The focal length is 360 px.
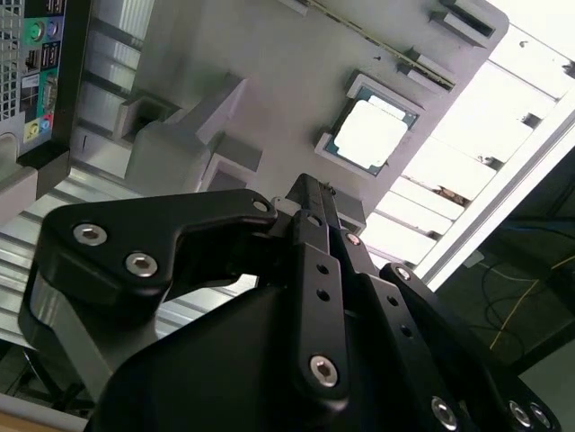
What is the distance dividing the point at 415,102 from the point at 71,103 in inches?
10.06

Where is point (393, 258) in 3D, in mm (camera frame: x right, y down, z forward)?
(104, 44, 343)

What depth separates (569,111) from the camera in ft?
0.860

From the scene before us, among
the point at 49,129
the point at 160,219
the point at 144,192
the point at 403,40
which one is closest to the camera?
the point at 160,219

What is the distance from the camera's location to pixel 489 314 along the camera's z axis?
146.1cm

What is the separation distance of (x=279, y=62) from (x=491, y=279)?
1411 millimetres

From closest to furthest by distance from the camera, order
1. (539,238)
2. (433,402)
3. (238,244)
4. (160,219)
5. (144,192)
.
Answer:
(433,402) < (160,219) < (238,244) < (144,192) < (539,238)

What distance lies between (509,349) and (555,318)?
0.796 ft

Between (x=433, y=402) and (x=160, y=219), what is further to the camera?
(x=160, y=219)

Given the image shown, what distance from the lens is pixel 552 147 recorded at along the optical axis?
277mm

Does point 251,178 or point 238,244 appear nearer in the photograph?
point 238,244

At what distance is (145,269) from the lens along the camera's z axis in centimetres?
7.2

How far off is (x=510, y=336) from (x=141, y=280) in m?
1.845

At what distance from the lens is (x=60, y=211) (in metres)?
0.075

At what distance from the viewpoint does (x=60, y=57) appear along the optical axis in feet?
0.809

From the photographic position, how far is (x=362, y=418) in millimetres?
66

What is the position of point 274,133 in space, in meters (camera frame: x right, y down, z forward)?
(-0.009, -0.062, 0.279)

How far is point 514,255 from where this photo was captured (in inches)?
50.20

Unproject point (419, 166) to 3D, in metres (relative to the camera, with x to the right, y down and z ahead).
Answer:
(0.109, -0.038, 0.292)

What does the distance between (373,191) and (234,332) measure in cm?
24.6

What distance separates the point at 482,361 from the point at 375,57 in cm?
21.4

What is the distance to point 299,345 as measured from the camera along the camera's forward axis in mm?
67

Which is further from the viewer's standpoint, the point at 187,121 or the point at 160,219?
the point at 187,121
